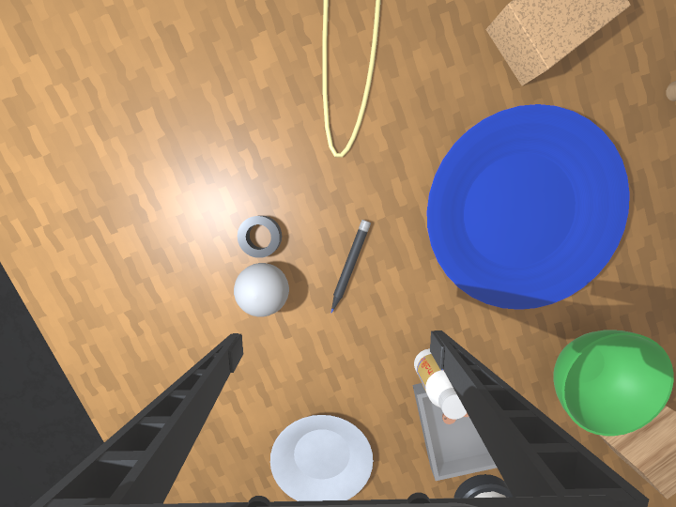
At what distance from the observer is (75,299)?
16.99 inches

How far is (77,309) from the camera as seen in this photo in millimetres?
434

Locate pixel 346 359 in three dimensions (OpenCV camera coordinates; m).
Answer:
(0.013, 0.149, 0.449)

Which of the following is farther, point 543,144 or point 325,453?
point 325,453

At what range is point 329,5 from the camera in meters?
0.380

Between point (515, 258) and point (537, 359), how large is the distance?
0.152 metres

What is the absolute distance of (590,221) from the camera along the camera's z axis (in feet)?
1.355

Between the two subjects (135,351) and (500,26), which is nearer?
(500,26)

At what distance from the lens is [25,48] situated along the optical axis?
1.258 ft

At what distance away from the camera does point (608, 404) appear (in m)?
0.439

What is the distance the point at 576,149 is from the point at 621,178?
64 millimetres

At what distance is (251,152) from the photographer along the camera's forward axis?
1.328 ft

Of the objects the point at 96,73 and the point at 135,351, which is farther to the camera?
the point at 135,351

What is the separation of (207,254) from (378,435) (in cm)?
35.6

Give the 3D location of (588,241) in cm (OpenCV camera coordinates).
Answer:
(32.5, -1.5, 41.5)

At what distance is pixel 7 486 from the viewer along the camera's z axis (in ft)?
4.704

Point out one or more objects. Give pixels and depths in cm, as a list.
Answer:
- ball [261,289]: 36.5 cm
- tray [450,441]: 46.7 cm
- bottle [437,386]: 37.4 cm
- plate [528,207]: 41.5 cm
- marker [350,262]: 41.5 cm

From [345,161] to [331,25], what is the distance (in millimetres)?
159
